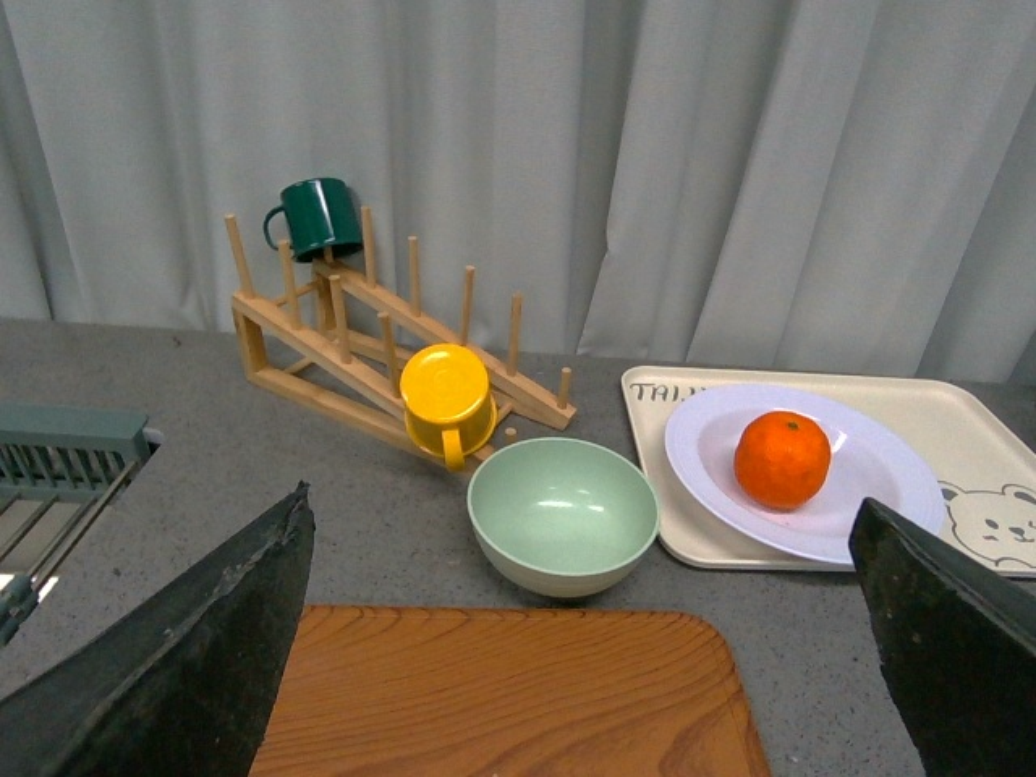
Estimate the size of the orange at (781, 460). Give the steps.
True span ≈ 7.9 cm
Edges: (764, 505), (800, 415)
Apparent span = √((800 − 764)² + (505 − 415)²) = 97 px
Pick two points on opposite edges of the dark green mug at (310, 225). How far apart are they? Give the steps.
True span ≈ 7.4 cm
Edges: (299, 181), (318, 257)
Apparent span = √((318 − 299)² + (257 − 181)²) = 78 px
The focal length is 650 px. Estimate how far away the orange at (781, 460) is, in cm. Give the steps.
Depth = focal length × true span ÷ apparent span = 650 × 7.9 ÷ 97 = 52.9 cm
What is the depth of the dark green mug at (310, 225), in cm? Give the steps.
Depth = focal length × true span ÷ apparent span = 650 × 7.4 ÷ 78 = 61.7 cm
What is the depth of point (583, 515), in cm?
50.7
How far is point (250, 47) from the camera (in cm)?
59.3
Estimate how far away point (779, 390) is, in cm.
65.4
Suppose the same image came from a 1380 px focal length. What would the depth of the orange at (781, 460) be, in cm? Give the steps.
Depth = focal length × true span ÷ apparent span = 1380 × 7.9 ÷ 97 = 112.4 cm
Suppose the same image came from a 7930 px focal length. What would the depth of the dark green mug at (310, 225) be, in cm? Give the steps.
Depth = focal length × true span ÷ apparent span = 7930 × 7.4 ÷ 78 = 752.3 cm
